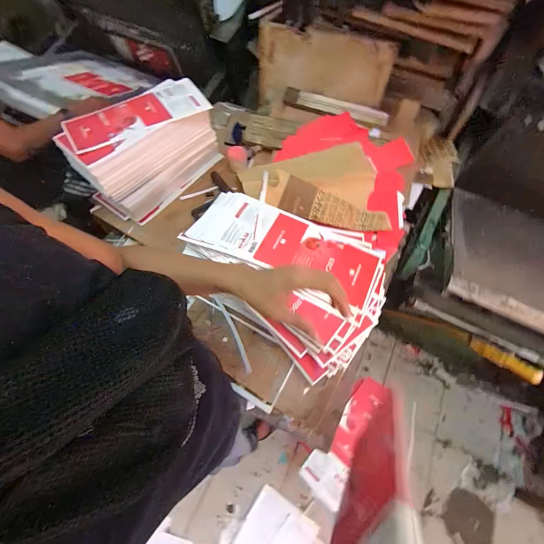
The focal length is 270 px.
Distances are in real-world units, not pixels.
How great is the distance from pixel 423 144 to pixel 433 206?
333mm

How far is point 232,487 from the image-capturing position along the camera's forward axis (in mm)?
1297

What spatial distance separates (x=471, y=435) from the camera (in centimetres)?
147.6

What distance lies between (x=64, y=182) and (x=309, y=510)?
5.725 ft

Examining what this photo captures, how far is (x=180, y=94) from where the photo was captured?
84.4 cm

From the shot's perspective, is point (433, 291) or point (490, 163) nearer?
point (433, 291)

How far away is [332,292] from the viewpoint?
1.027ft

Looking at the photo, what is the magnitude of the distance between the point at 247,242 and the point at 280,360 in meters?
0.34

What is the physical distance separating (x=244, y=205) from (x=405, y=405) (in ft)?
4.87

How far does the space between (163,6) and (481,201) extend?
1.55m

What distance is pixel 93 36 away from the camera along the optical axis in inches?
59.51

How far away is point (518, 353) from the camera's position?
0.89 meters

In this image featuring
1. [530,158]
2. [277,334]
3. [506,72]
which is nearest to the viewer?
[277,334]

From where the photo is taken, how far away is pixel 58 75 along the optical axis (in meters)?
1.21

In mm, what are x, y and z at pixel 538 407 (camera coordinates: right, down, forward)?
(1405, 716, 1422)

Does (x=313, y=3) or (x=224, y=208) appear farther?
(x=313, y=3)

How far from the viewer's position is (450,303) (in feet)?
3.28

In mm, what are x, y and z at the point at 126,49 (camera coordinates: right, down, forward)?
(-790, -1210, 1467)

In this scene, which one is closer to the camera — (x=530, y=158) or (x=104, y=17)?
(x=530, y=158)

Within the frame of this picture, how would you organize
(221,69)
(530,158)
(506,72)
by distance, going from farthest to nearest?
(221,69) > (530,158) > (506,72)

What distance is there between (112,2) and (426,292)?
188.8 cm

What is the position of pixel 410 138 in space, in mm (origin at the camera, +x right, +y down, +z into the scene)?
(592, -575, 1157)

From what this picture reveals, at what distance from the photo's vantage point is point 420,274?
102.1 centimetres
